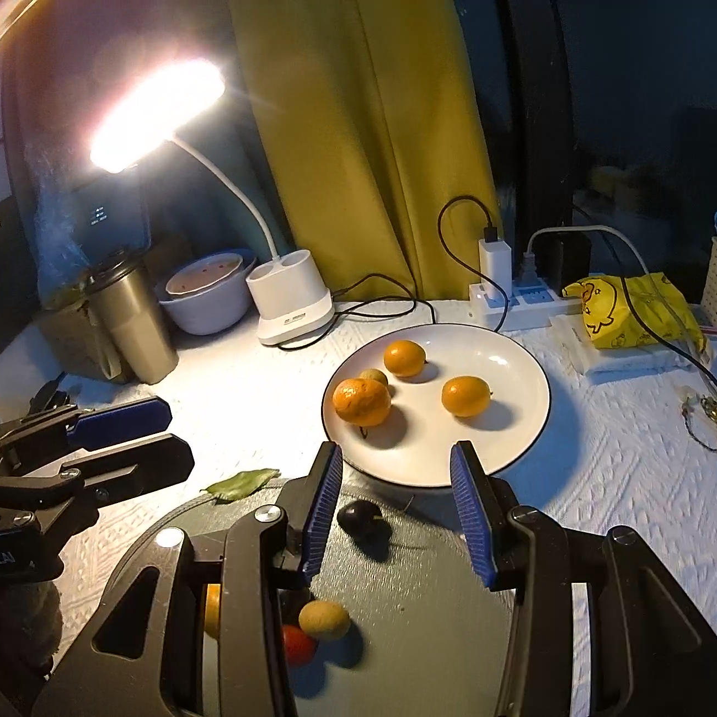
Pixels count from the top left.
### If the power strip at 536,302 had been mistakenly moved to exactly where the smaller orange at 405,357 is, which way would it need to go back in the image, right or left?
Right.

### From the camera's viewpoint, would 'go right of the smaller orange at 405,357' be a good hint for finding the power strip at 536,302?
Yes.

